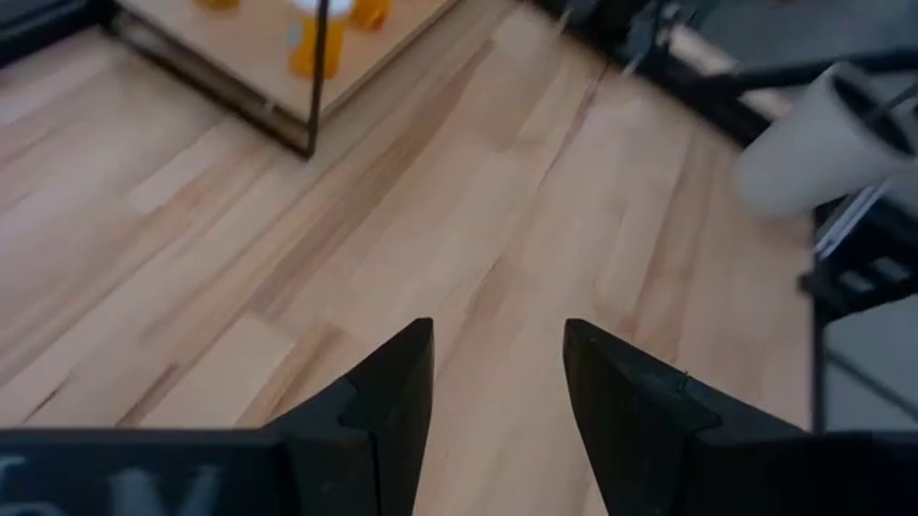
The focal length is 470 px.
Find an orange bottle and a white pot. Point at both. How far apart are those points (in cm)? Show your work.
Orange bottle: pixel (301, 49), depth: about 34.8 cm
White pot: pixel (818, 156), depth: about 48.8 cm
Difference in the image plane: about 50.1 cm
Depth difference = 48.8 - 34.8 = 14.0 cm
Distance = sqrt(difference in the image plane^2 + depth difference^2) = sqrt(50.1^2 + 14.0^2) = 52.0 cm
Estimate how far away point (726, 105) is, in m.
0.625
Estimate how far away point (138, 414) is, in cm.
26.9
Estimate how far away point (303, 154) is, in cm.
38.8
